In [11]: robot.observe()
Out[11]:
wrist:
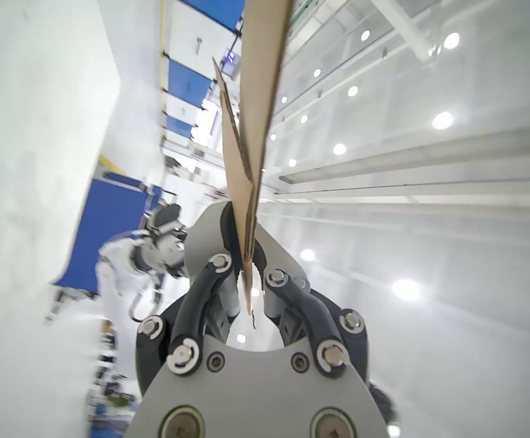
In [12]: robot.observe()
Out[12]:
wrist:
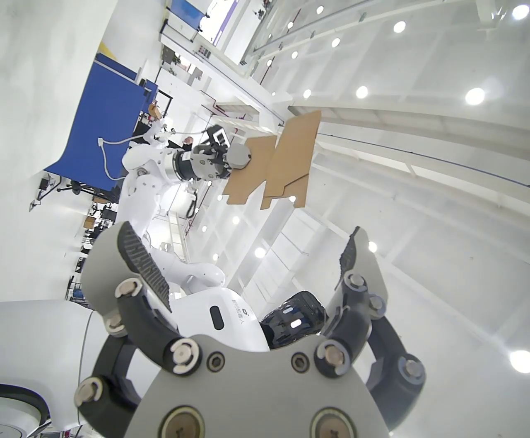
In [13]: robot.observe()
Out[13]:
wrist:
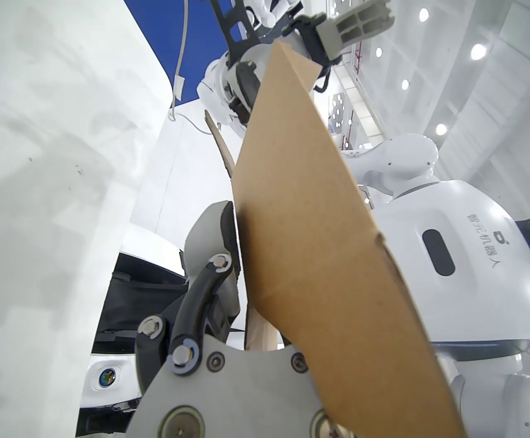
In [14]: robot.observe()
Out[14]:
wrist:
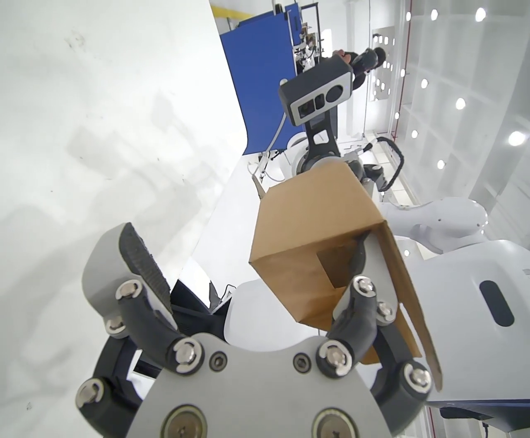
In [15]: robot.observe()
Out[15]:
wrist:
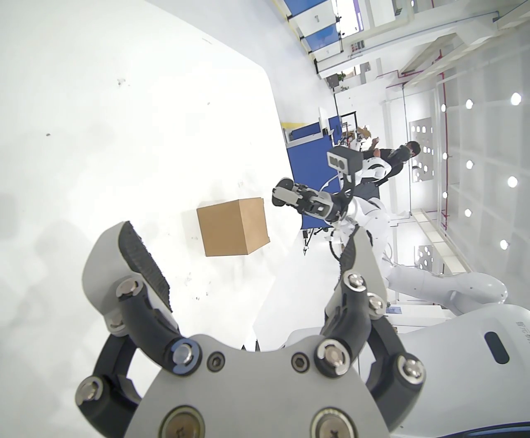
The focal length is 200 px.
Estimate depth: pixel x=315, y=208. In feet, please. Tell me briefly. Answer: Close to 1.2 feet.
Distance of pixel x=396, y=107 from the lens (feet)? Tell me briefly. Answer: The camera is 19.2 feet from pixel x=396, y=107.
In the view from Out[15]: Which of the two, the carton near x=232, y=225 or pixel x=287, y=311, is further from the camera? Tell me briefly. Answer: The farther one is pixel x=287, y=311.
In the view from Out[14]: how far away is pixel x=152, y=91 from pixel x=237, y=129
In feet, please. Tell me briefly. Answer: roughly 1.0 feet
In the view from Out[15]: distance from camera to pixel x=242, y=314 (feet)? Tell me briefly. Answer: It's roughly 1.3 feet from the lens.
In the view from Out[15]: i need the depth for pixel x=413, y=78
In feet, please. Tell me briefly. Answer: Close to 18.7 feet.
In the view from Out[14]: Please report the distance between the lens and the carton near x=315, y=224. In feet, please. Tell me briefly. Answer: It's about 0.4 feet away.
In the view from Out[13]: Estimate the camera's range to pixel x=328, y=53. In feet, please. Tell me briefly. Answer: Its depth is about 0.5 feet.
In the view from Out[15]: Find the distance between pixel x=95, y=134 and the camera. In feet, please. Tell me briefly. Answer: About 0.6 feet.
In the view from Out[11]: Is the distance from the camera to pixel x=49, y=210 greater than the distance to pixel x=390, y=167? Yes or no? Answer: No.
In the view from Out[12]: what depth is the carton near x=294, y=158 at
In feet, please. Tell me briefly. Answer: 1.1 feet or so.
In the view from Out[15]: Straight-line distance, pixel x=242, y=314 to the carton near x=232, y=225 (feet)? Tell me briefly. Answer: 0.7 feet
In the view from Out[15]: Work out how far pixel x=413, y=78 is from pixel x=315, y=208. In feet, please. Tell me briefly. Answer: 27.6 feet or so.
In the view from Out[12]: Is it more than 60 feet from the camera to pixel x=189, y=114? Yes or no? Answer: No.
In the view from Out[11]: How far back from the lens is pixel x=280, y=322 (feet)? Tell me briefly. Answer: Roughly 0.3 feet from the viewpoint.
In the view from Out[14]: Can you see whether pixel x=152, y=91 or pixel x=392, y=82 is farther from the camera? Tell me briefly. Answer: I think pixel x=392, y=82.
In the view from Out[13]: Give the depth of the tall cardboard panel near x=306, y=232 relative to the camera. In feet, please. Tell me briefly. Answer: That's 0.2 feet.
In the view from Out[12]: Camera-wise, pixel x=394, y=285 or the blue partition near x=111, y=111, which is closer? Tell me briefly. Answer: That's the blue partition near x=111, y=111.
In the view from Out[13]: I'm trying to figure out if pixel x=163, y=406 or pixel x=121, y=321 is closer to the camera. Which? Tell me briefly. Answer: Pixel x=163, y=406 is in front.
